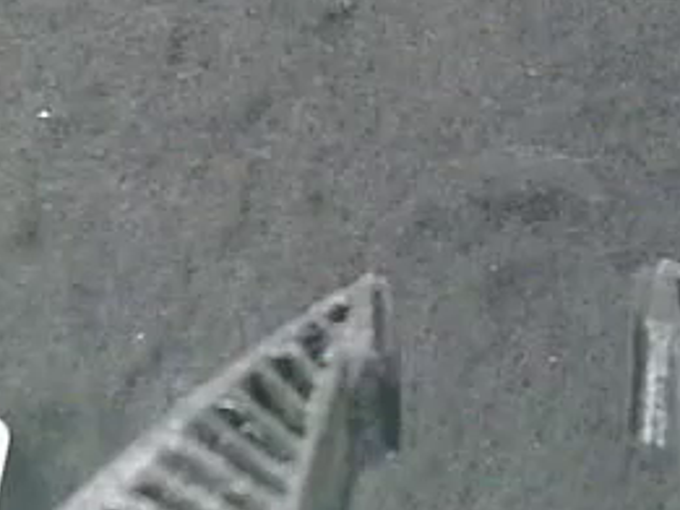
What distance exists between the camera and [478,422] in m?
0.188

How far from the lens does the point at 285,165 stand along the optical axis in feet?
0.687

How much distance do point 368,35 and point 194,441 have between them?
0.128 m

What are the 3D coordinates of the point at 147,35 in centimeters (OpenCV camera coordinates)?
(-3.5, -4.1, 22.3)

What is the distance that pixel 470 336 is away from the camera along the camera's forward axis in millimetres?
193

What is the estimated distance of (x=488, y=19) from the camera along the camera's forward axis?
0.217 m

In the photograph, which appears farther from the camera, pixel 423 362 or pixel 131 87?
pixel 131 87

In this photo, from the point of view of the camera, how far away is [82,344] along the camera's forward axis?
0.658ft

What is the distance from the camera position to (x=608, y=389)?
0.615ft

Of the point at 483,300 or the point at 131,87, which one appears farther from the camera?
the point at 131,87

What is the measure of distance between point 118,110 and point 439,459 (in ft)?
0.280

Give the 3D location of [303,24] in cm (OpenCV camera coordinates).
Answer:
(-0.7, -4.3, 22.1)

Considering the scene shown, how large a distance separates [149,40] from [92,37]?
0.035ft

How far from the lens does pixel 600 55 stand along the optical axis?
211mm

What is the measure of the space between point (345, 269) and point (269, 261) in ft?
0.042

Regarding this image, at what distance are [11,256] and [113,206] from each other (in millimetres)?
18

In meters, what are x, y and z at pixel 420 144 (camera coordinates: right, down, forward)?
(0.014, -0.019, 0.208)

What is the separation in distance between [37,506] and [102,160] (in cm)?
5.9

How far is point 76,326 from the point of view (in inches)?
7.94

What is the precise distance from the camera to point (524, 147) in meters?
0.206
